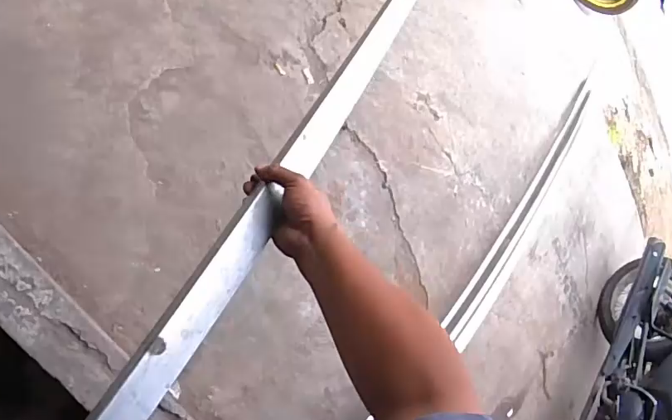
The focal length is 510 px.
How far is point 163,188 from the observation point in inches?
45.73

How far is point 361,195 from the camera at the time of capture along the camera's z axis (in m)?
1.51

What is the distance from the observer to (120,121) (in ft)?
3.65

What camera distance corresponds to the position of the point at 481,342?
5.894ft

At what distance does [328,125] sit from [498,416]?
5.122ft

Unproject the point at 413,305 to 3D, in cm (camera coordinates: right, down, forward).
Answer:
(8.0, 9.2, 50.4)

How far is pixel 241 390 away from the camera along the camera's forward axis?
4.021 feet

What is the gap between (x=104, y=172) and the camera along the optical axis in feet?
3.60

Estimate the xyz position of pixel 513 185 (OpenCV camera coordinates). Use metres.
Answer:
(0.740, -0.114, 2.008)

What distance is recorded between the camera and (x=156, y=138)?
3.818ft

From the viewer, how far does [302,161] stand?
2.301ft

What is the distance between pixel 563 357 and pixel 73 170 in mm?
2169

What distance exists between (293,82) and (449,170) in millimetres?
656

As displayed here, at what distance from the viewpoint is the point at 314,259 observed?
58.8cm

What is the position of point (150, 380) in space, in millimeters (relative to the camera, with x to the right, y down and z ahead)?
(-190, 179, 488)

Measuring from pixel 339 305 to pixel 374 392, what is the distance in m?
0.10
